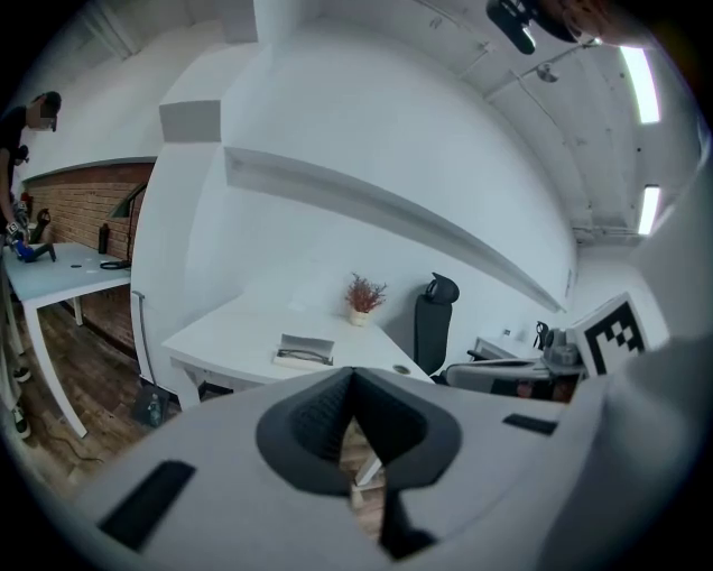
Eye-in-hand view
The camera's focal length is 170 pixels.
Question: is the camera less than 0.2 m away from the point at column 351, row 369
(yes/no)
Answer: Yes.

Question: is the camera less than 0.31 m away from the case located at column 305, row 352
(yes/no)
Answer: No.

Question: is the camera less than 3.3 m away from the point at column 468, row 344
(yes/no)
Answer: Yes.

